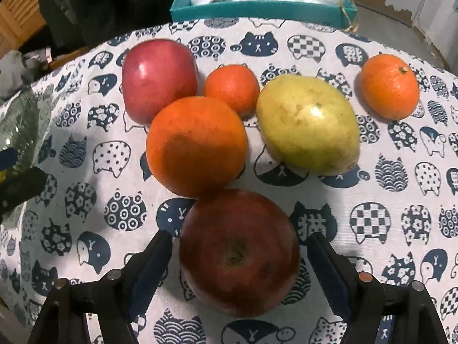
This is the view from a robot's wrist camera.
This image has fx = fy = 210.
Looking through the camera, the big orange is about 107 millimetres away.
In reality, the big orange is 62 millimetres wide.
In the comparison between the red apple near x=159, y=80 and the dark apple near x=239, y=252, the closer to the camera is the dark apple.
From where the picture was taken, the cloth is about 136 millimetres away.
